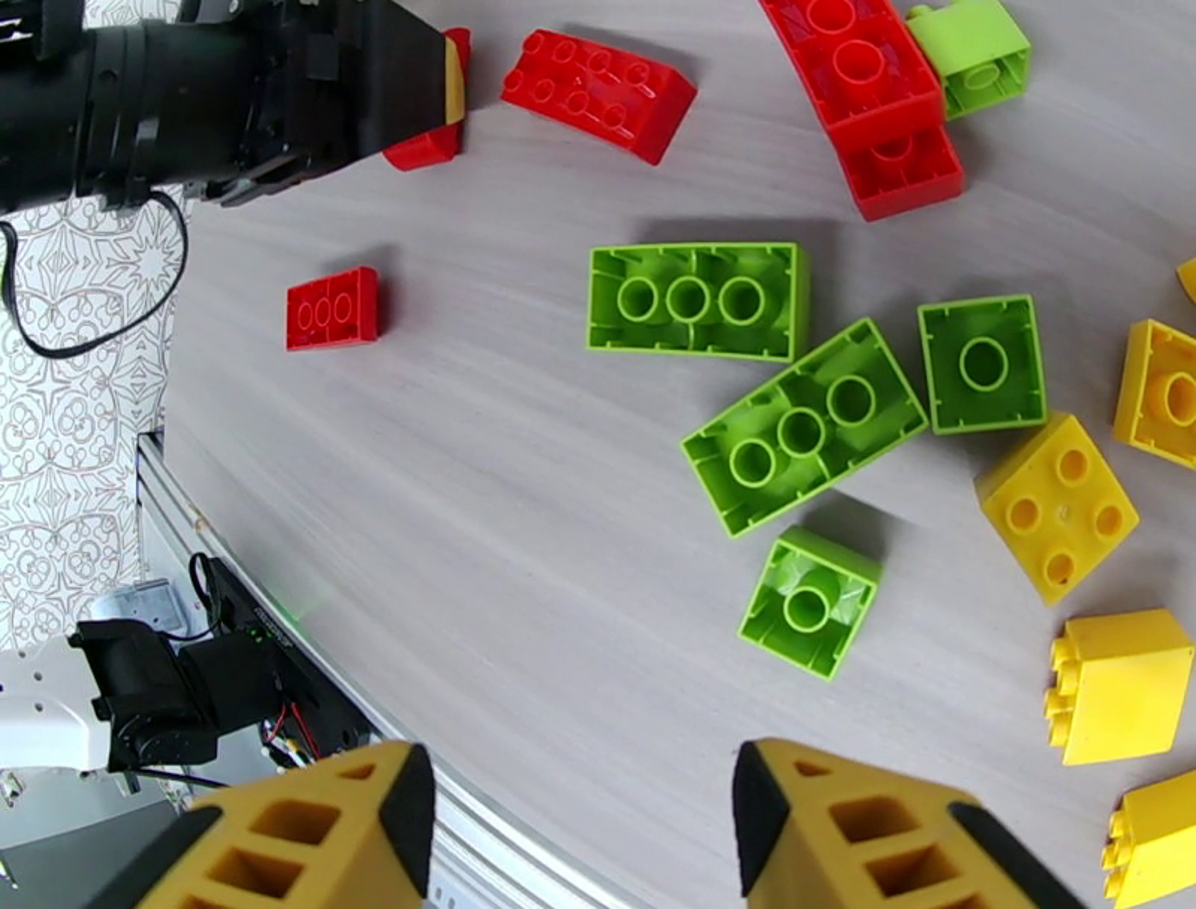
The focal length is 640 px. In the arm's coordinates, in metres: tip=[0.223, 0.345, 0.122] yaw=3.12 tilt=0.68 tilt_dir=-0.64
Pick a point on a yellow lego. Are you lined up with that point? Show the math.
Yellow lego: pixel (1053, 500)
Going straight down, the gripper lands at: (784, 612)
Gap right in the picture ≈ 0.068 m
Gap up in the picture ≈ 0.037 m
Picture right, in the arm's axes = (cos(yaw), sin(yaw)) = (cos(3.12), sin(3.12)) = (-1.000, 0.022)
Picture up, in the arm's axes = (-sin(yaw), cos(yaw)) = (-0.022, -1.000)
Move = gap right · picture right + gap up · picture up = 0.068 · (-1.000, 0.022) + 0.037 · (-0.022, -1.000) = (-0.069, -0.036) m
Target = tip + move = (0.223, 0.345) + (-0.069, -0.036) = (0.154, 0.309) m
Distance to move = √((-0.069)² + (-0.036)²) = 0.078 m
Lined up (within 0.02 m)? 0.078 ≥ 0.02, so no
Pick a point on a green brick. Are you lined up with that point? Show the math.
Green brick: pixel (679, 298)
Going straight down, the gripper lands at: (784, 612)
Gap right in the picture ≈ -0.033 m
Gap up in the picture ≈ 0.085 m
Picture right, in the arm's axes = (cos(yaw), sin(yaw)) = (cos(3.12), sin(3.12)) = (-1.000, 0.022)
Picture up, in the arm's axes = (-sin(yaw), cos(yaw)) = (-0.022, -1.000)
Move = gap right · picture right + gap up · picture up = -0.033 · (-1.000, 0.022) + 0.085 · (-0.022, -1.000) = (0.031, -0.086) m
Target = tip + move = (0.223, 0.345) + (0.031, -0.086) = (0.254, 0.259) m
Distance to move = √(0.031² + (-0.086)²) = 0.091 m
Lined up (within 0.02 m)? 0.091 ≥ 0.02, so no
